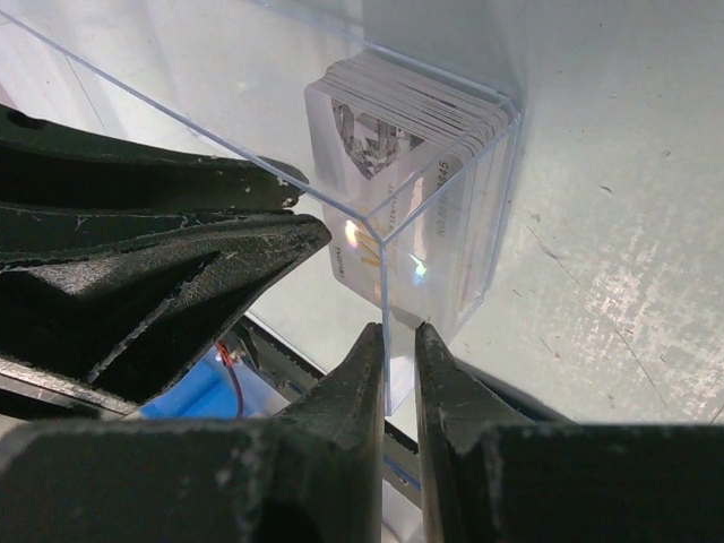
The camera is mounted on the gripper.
closest between the cards seen at column 395, row 147 and the surface at column 189, row 327: the cards seen at column 395, row 147
the surface at column 441, row 188 distance from viewpoint: 12 centimetres
the surface at column 503, row 120 depth (from camera): 13 centimetres
depth at the surface at column 361, row 189: 15 centimetres
depth of the surface at column 494, row 191: 14 centimetres
the surface at column 356, row 106 camera depth: 13 centimetres
the surface at column 405, row 46 depth value: 14 centimetres
